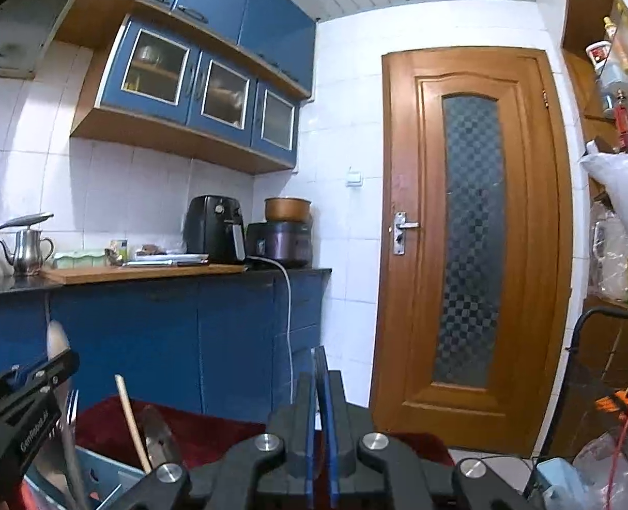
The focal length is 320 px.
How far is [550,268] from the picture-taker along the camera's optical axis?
3.387 feet

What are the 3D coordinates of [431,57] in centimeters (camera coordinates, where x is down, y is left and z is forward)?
(-99.2, -55.8, 125.8)

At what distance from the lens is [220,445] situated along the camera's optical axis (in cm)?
35.7

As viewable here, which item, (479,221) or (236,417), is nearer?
(236,417)

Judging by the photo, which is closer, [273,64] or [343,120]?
[273,64]

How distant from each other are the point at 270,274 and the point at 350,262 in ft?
1.532

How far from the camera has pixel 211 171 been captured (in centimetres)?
155.4

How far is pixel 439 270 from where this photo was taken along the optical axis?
1238mm

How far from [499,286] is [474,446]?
2.406ft

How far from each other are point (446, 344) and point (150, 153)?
1.539m

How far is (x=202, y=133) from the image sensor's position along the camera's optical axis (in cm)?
113.2

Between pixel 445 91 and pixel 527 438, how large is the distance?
161.2 cm

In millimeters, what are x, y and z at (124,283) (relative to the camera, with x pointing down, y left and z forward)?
(58, 478, 696)

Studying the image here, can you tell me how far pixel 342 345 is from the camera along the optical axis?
5.010 ft

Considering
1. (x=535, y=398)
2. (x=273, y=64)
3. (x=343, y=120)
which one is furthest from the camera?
(x=343, y=120)

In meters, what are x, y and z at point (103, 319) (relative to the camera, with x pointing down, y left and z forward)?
(0.138, 0.518, 0.640)

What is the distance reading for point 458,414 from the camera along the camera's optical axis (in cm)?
115.6

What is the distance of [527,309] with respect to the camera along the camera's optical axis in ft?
3.518

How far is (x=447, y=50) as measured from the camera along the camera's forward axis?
1.223 m

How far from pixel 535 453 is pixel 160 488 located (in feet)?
5.320

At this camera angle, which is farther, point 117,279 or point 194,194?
point 194,194

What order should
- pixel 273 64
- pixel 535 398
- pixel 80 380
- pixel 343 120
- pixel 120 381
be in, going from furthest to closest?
pixel 343 120, pixel 273 64, pixel 535 398, pixel 80 380, pixel 120 381

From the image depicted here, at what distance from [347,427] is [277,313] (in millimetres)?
1203
